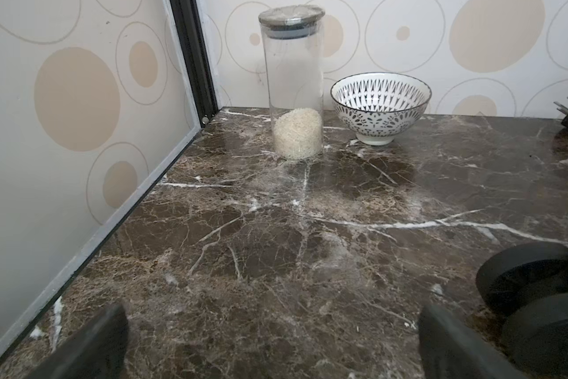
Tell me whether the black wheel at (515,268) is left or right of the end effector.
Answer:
Right
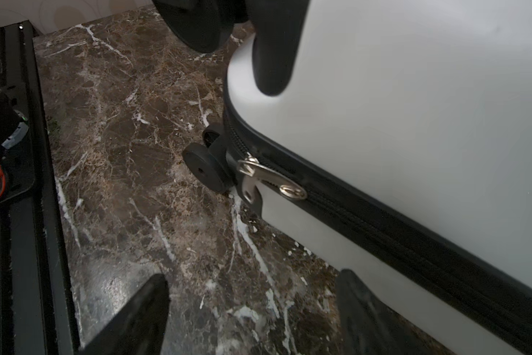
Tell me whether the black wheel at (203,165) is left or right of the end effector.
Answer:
Left
